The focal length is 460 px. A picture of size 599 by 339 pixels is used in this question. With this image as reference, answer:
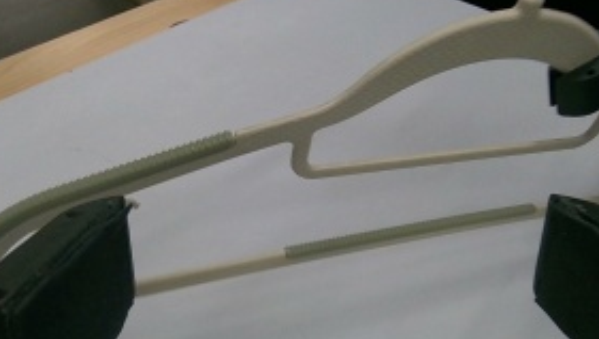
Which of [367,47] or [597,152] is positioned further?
[367,47]

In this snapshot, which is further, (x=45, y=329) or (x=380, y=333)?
(x=380, y=333)

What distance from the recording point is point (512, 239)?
0.984 ft

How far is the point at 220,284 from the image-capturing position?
0.261 meters

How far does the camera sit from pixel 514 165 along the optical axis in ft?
1.156

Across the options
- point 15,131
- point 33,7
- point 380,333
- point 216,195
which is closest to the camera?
point 380,333

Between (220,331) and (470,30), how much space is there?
0.607 ft

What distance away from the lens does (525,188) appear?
1.097 ft

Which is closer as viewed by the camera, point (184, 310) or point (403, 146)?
point (184, 310)

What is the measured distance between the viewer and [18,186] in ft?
0.993

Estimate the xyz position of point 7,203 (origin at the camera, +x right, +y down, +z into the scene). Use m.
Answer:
(-0.190, 0.022, 0.292)

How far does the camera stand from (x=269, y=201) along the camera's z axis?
1.017 ft

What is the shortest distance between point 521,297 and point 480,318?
0.103 ft

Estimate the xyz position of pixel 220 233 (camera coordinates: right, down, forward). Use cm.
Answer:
(-5.0, 4.0, 28.7)

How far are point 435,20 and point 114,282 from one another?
1.641 feet

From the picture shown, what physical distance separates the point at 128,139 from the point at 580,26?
28.8 cm

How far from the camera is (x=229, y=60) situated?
1.404ft

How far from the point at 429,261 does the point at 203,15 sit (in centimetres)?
34.6

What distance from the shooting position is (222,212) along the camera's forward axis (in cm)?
30.0

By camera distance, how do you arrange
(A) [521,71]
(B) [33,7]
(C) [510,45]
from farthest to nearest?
(B) [33,7], (A) [521,71], (C) [510,45]

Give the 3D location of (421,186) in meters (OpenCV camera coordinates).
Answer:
(0.086, 0.012, 0.330)

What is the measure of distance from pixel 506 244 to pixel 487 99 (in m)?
0.163

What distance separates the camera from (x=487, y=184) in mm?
336
